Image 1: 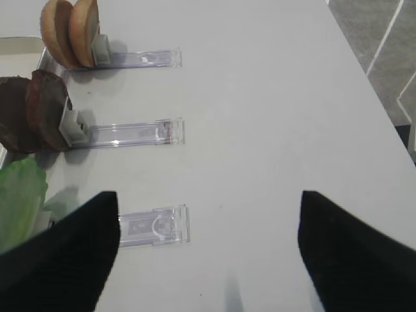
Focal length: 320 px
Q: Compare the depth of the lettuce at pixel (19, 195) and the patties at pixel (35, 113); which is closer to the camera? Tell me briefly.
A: Should be the lettuce.
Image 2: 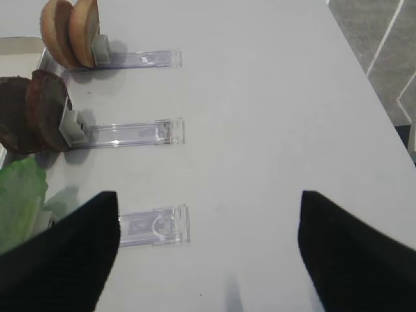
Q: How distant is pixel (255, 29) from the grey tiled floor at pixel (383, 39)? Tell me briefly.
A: Close to 58.9 inches.
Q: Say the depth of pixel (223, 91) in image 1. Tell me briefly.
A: The depth is 17.9 inches.
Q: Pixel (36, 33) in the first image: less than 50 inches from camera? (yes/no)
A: yes
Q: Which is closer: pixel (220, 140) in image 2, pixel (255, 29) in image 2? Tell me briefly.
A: Pretty sure it's pixel (220, 140) in image 2.
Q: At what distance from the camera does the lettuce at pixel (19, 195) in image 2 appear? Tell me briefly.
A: Maybe 10.8 inches.
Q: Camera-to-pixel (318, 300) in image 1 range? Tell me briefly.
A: The camera is 11.5 inches from pixel (318, 300) in image 1.
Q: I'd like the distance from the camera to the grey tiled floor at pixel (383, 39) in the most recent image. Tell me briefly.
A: Close to 67.7 inches.
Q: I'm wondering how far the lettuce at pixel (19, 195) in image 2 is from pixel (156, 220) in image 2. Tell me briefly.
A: ~5.1 inches
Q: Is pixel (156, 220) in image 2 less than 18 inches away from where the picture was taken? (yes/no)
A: yes
